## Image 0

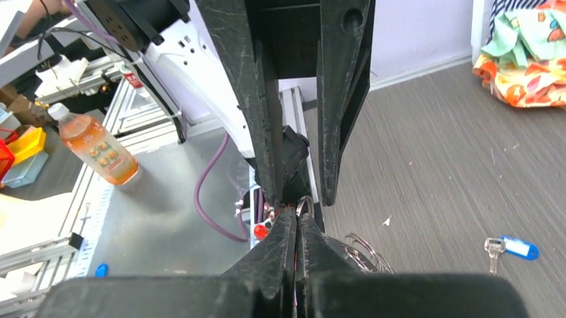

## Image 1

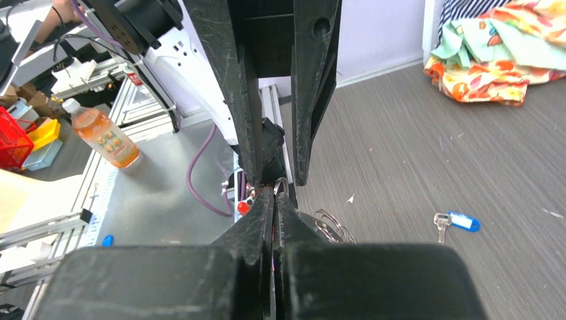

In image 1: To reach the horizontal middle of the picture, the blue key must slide left.
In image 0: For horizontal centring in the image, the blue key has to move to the left.
